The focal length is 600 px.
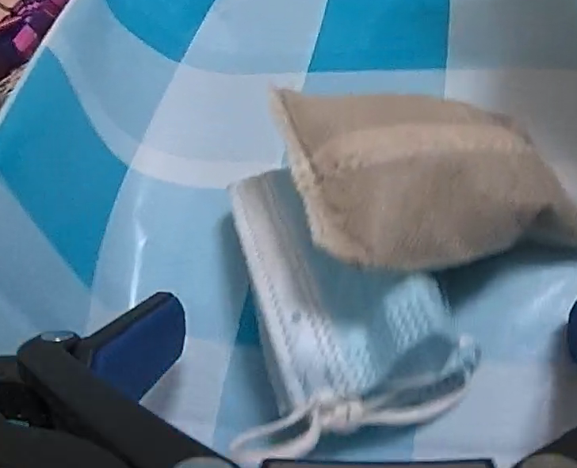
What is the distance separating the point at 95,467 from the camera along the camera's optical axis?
6.3 cm

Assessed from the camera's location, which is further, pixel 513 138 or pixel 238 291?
pixel 238 291

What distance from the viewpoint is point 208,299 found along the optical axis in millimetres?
180

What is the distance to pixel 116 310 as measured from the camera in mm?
178

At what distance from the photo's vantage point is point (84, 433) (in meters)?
0.08

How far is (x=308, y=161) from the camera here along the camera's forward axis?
0.14m

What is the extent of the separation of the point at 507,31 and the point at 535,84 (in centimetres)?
3.2

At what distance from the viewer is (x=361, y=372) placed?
13.2 centimetres

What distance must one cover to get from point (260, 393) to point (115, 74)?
128mm

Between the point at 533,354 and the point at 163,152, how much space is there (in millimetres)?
143

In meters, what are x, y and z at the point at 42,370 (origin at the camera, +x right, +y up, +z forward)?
(-0.039, -0.022, 0.086)

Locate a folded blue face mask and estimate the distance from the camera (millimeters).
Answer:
(341,325), 135 millimeters

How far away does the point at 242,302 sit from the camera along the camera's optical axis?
17.7 centimetres

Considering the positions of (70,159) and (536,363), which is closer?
(536,363)

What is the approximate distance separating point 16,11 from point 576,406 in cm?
31.5

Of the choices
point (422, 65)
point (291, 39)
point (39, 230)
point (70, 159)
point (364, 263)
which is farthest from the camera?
point (291, 39)

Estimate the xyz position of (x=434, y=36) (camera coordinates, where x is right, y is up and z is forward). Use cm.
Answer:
(5.6, 7.7, 21.6)

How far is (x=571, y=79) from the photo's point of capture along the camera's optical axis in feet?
0.62

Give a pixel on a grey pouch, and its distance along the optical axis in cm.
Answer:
[424,194], 13.6 cm
